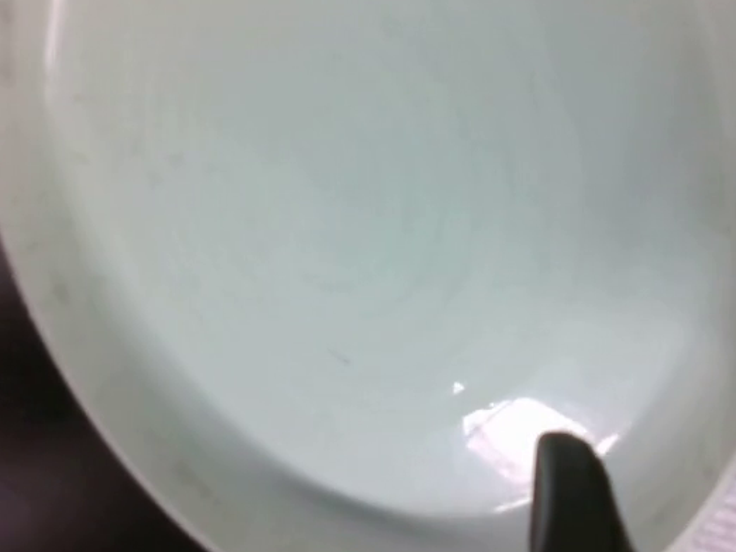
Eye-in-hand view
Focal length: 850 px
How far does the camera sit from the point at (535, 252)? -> About 170 millimetres from the camera.
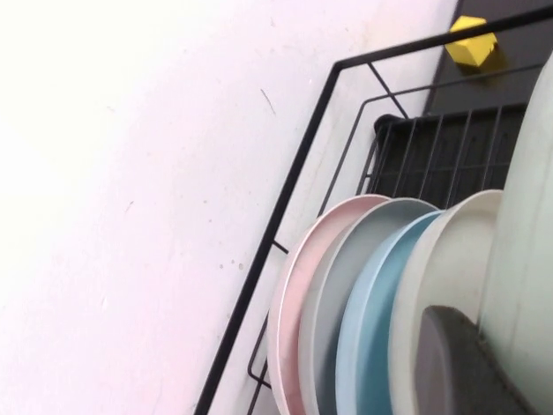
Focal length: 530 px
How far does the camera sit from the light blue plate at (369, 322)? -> About 294 millimetres from the camera.
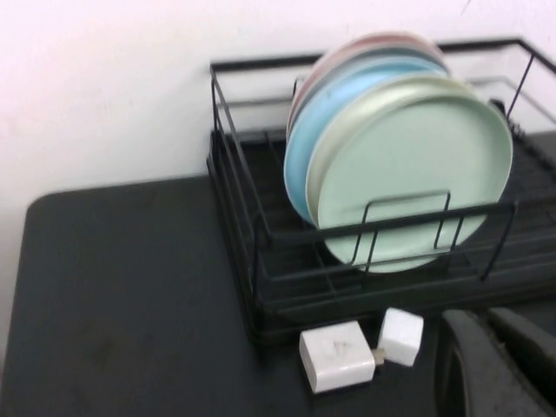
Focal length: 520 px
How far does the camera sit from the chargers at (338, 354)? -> About 460 millimetres from the camera.
